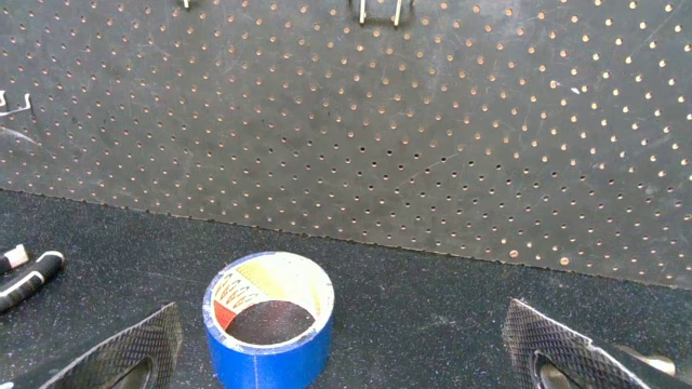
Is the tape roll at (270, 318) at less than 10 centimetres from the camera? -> No.
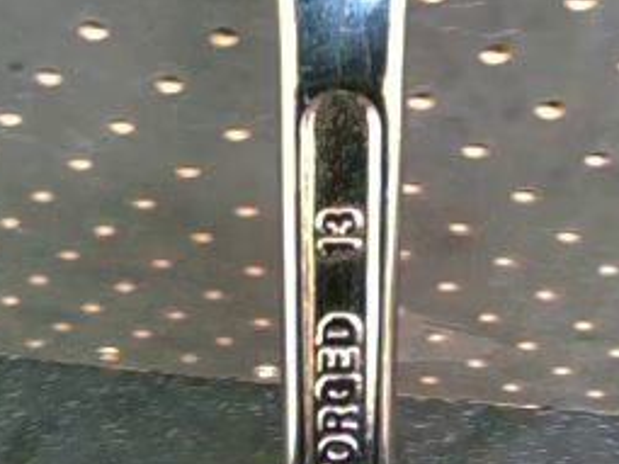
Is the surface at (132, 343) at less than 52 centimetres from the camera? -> Yes.
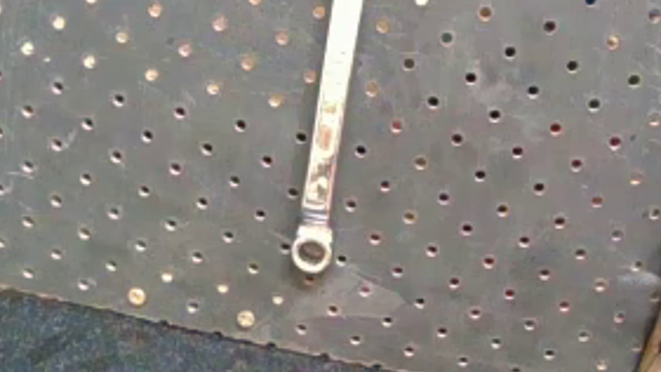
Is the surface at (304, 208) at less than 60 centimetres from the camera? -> Yes.
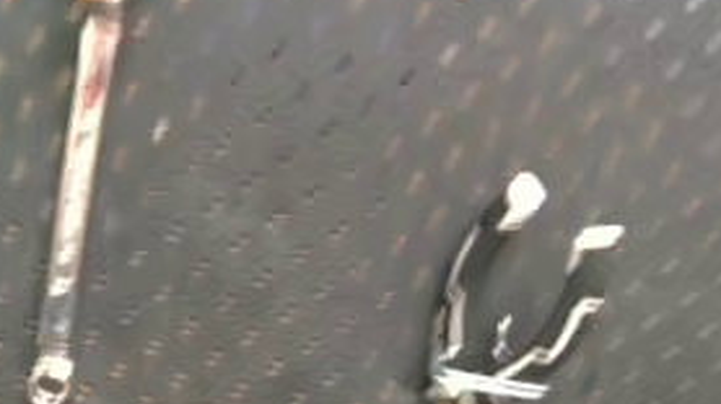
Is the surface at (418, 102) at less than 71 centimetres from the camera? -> Yes.
